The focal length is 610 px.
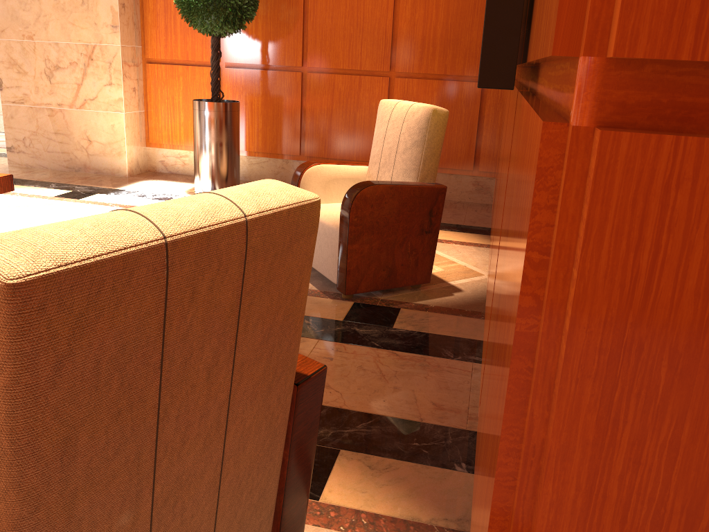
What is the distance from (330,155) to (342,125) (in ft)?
0.99

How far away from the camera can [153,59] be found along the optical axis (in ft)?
19.1

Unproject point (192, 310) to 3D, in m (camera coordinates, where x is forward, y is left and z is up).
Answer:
(0.82, 0.22, -0.09)

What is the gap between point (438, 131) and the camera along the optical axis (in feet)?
10.3

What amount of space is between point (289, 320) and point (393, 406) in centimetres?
123

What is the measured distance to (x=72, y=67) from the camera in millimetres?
5664

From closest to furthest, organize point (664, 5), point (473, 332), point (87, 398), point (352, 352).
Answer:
point (664, 5), point (87, 398), point (352, 352), point (473, 332)

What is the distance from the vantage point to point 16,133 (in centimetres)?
598

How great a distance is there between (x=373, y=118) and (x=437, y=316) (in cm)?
293

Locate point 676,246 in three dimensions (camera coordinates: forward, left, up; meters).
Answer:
(0.44, -0.23, 0.00)

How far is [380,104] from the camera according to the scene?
353 cm

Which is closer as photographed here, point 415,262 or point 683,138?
point 683,138

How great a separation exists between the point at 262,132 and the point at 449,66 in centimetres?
182

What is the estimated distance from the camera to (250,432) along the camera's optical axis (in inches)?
41.7

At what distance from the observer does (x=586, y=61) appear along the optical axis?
1.47 feet

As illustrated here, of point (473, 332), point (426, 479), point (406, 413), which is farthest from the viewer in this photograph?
point (473, 332)

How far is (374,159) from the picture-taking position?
11.5 ft

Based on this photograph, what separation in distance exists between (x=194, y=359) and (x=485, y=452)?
16.8 inches

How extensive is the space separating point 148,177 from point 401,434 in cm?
457

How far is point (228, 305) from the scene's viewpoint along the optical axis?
89 centimetres

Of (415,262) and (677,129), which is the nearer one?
(677,129)

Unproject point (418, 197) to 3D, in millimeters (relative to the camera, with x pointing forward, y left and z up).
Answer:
(3100, -324, 221)

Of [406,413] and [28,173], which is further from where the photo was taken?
[28,173]
